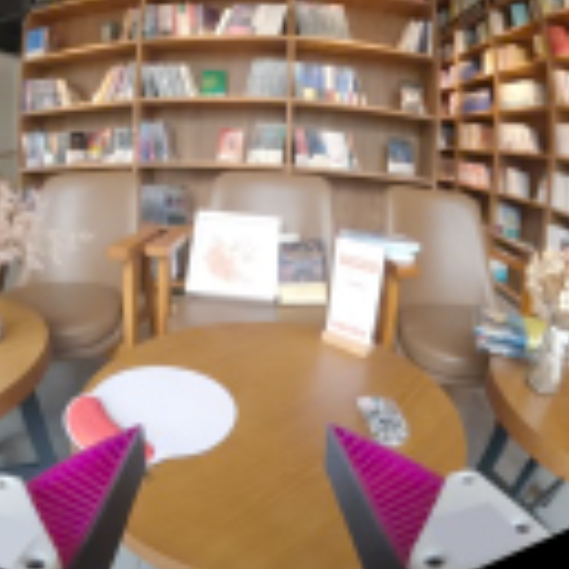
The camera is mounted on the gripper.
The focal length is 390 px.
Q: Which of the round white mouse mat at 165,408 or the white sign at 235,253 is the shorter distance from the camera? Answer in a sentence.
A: Of the round white mouse mat at 165,408 and the white sign at 235,253, the camera is closer to the round white mouse mat.
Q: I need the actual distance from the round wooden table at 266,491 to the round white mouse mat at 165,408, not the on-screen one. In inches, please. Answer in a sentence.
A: In the real scene, the round wooden table at 266,491 and the round white mouse mat at 165,408 are separated by 8.4 inches, point to point.
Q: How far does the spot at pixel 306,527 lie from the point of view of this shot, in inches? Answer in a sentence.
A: The distance between the lens and the spot at pixel 306,527 is 14.5 inches.
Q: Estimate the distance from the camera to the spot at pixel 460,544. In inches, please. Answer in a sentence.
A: Along the camera's viewing axis, the spot at pixel 460,544 is 2.7 inches out.
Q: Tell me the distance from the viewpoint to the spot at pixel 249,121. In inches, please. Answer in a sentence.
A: The z-distance from the camera to the spot at pixel 249,121 is 91.1 inches.
